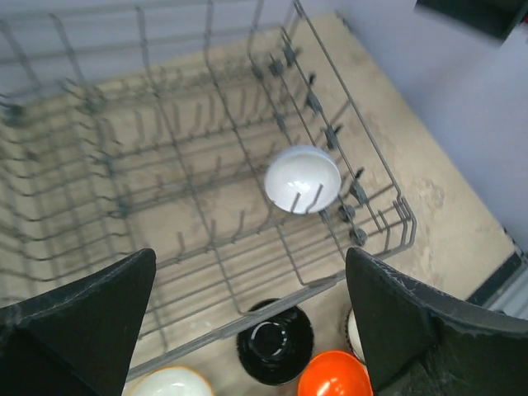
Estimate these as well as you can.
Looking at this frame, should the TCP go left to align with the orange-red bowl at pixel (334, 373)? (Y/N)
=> N.
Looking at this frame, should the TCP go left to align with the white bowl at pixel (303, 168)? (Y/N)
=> N.
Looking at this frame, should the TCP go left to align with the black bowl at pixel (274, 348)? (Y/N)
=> N.
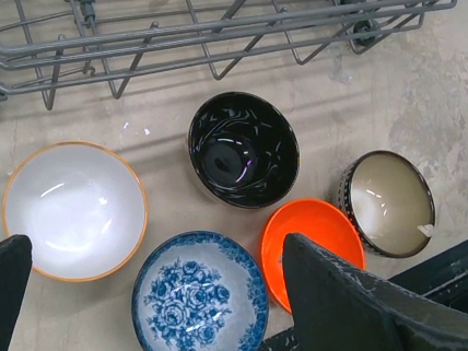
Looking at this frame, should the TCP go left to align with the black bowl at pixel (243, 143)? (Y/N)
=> N.
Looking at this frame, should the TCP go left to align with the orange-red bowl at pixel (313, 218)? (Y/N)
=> N.
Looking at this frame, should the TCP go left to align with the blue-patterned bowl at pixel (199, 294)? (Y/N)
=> N.
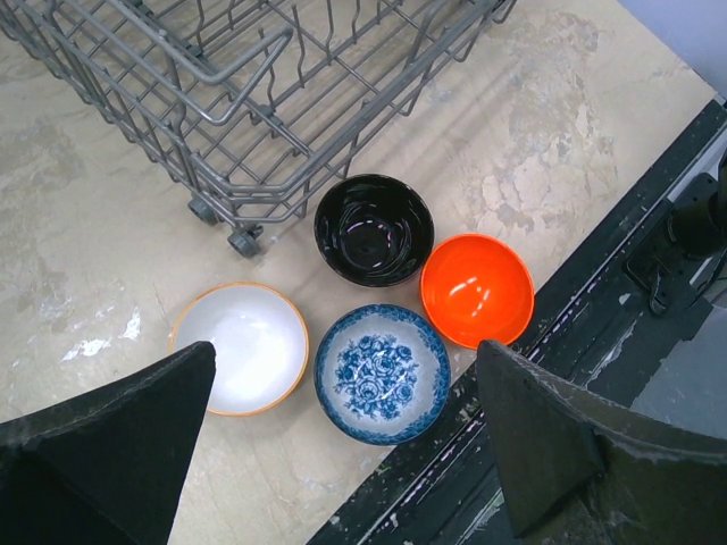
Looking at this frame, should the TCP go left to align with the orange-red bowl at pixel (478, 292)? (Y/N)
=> N.
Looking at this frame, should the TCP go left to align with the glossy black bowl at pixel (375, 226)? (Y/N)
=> N.
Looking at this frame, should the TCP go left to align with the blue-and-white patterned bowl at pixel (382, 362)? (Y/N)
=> N.
